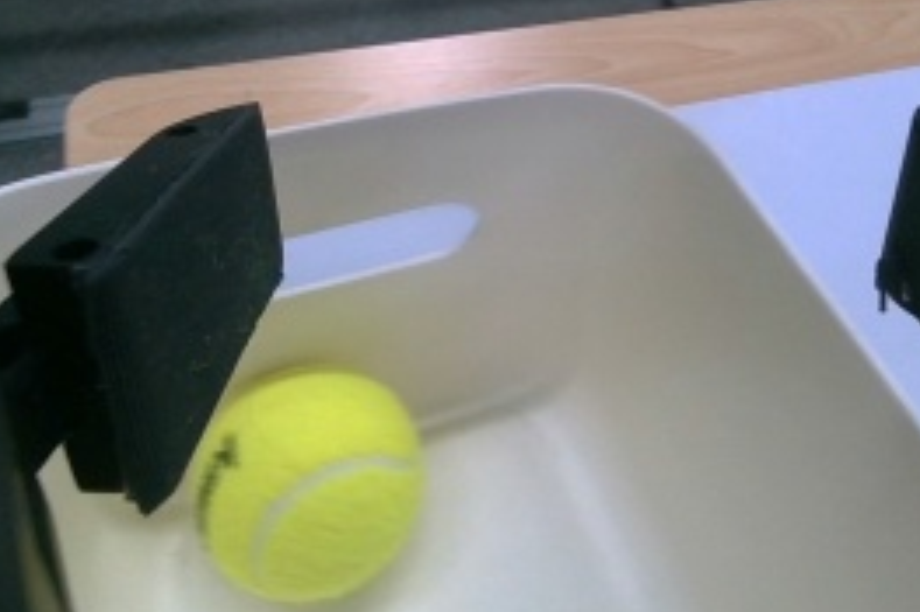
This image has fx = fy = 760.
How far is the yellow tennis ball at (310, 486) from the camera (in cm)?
20.7
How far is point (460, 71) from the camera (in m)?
0.430
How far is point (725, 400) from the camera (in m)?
0.205
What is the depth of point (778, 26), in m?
0.505
